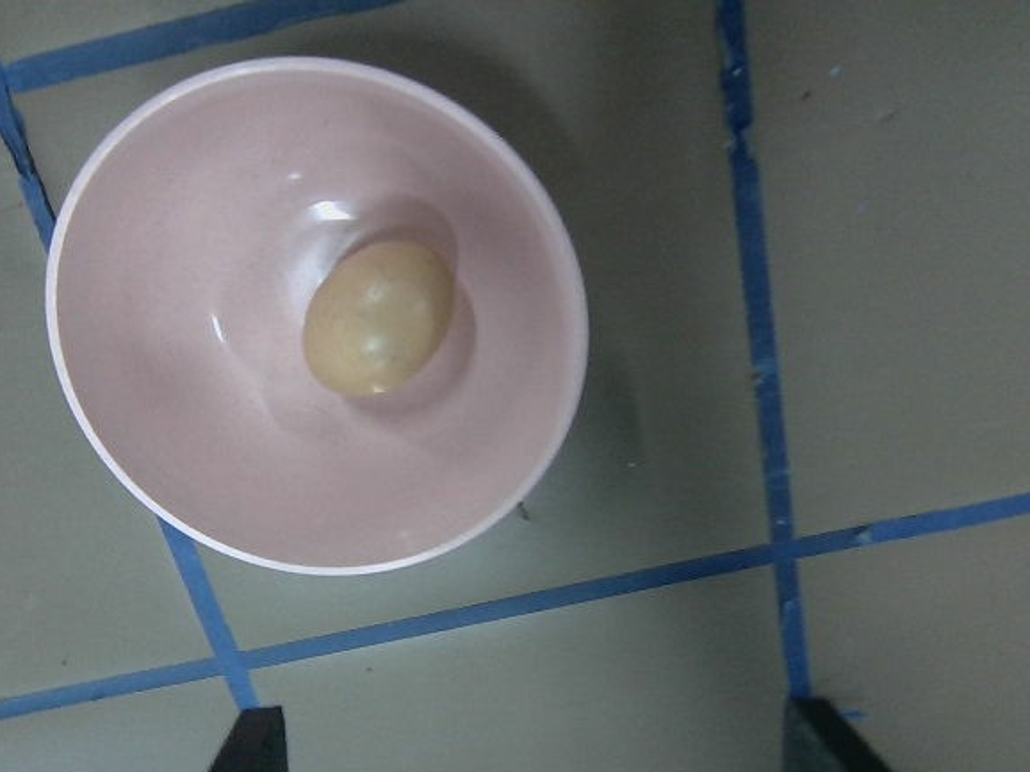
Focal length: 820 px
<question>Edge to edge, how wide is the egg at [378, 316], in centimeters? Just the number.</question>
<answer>5</answer>
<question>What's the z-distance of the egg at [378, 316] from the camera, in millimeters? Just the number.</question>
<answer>251</answer>
